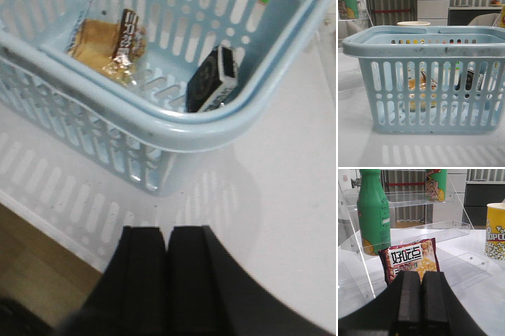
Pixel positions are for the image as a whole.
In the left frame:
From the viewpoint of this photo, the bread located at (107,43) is 15.4 inches away.
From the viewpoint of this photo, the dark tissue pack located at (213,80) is 14.2 inches away.
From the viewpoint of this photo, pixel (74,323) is 2.8 inches away.
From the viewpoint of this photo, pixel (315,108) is 18.0 inches away.
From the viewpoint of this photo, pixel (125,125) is 8.1 inches away.
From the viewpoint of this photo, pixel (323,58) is 19.7 inches away.
